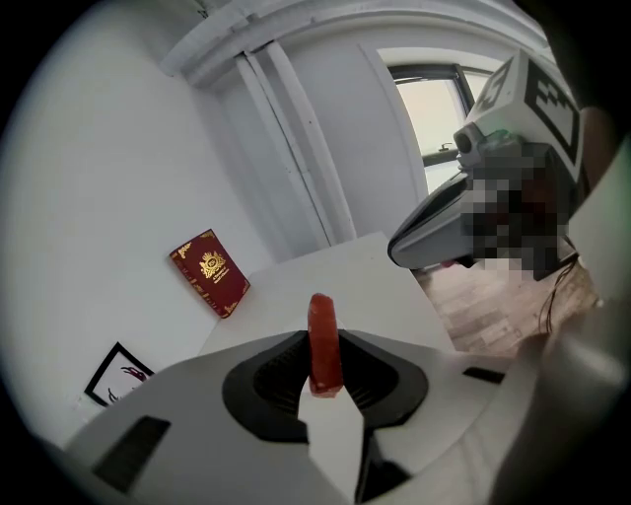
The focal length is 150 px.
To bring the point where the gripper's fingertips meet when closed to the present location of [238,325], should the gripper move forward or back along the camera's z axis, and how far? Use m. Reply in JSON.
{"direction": "forward", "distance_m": 0.268}

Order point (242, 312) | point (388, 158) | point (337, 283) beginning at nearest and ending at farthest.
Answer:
point (337, 283) < point (242, 312) < point (388, 158)

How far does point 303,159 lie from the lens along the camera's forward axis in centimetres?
71.8

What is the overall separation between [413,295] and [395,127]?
1017 millimetres

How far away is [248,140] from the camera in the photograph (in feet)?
2.713

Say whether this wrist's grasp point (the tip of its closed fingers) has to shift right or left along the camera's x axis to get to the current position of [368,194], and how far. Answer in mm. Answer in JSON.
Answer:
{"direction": "right", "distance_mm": 328}

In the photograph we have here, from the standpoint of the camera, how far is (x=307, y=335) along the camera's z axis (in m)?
0.097

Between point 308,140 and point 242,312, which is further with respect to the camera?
point 308,140

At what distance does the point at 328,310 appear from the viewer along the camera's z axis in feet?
0.346

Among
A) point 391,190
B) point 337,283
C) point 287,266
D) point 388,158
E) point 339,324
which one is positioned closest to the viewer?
point 339,324

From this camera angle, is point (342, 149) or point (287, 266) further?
point (342, 149)

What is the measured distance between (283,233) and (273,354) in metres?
1.097

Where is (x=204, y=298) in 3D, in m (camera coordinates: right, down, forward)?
(-0.361, 0.146, 0.396)

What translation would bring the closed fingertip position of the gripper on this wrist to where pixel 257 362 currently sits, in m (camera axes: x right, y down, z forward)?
(-0.035, -0.004, -0.055)

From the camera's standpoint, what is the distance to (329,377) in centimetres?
7.4

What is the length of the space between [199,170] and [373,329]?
83.4 cm

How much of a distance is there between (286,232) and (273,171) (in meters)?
0.459

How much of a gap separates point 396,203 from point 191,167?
1172 mm

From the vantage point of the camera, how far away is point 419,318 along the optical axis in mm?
204

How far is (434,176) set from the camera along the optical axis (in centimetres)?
104.1

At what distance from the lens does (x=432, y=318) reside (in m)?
0.192

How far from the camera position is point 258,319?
0.375 meters

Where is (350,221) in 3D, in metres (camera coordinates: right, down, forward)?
(0.193, -0.185, 0.849)

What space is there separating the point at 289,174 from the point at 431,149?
1235mm

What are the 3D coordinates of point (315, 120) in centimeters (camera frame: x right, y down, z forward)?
(-0.9, -68.7, 62.1)

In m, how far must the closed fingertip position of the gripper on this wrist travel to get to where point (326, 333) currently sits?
0.016

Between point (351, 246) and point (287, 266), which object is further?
point (287, 266)
